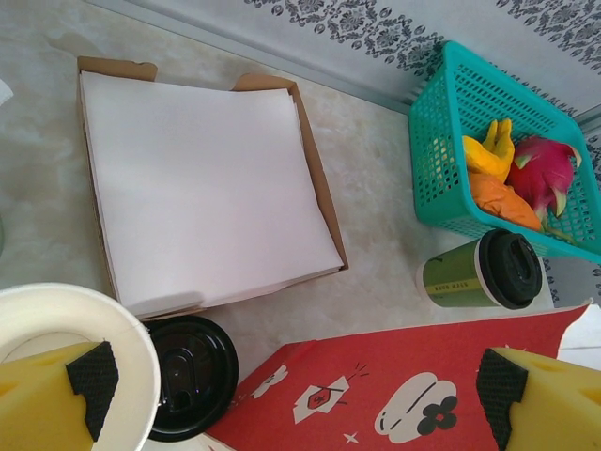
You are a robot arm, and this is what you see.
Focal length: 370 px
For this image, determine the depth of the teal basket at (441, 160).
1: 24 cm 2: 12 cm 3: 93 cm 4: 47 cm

4: 47 cm

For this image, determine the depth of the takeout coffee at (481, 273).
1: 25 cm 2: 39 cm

2: 39 cm

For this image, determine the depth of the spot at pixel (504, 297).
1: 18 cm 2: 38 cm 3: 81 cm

2: 38 cm

